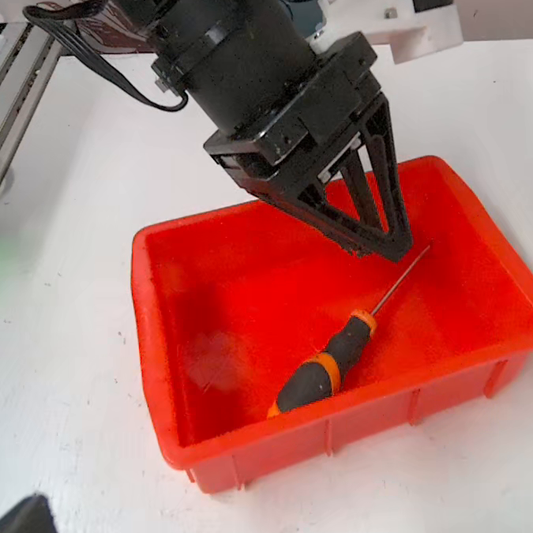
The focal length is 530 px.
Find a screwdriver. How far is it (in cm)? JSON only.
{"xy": [315, 365], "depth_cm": 27.8}
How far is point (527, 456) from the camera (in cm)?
27.8
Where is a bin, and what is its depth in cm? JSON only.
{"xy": [384, 414], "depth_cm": 26.0}
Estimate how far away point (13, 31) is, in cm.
55.8
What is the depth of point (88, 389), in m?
0.301
